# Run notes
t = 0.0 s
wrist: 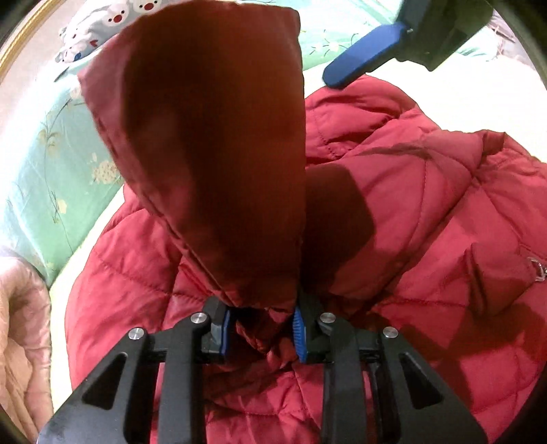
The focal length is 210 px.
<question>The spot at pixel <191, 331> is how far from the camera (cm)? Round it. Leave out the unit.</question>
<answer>7</answer>
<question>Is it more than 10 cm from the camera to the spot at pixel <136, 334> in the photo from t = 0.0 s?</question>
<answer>no</answer>
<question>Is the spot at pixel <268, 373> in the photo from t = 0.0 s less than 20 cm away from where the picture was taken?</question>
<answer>yes</answer>
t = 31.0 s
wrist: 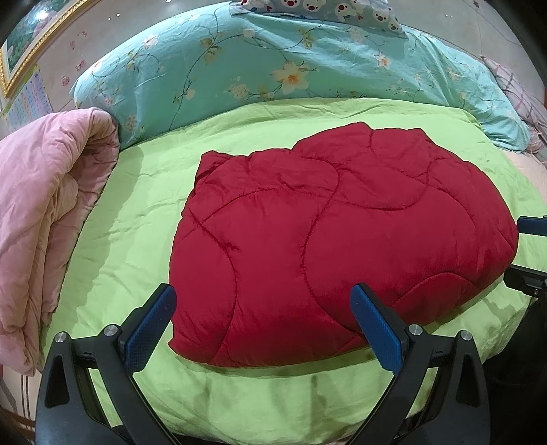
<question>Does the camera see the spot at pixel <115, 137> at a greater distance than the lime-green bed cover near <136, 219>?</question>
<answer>yes</answer>
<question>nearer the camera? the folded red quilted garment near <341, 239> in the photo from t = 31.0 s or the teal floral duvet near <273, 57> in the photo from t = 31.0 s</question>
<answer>folded red quilted garment</answer>
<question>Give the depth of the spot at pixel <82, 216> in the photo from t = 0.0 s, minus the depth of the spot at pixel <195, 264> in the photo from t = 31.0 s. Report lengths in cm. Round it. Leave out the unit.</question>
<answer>9</answer>
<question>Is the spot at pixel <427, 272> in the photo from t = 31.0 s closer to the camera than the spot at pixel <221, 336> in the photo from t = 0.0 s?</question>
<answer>no</answer>
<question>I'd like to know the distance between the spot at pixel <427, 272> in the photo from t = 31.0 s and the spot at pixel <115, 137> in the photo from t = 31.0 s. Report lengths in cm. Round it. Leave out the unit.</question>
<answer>74</answer>
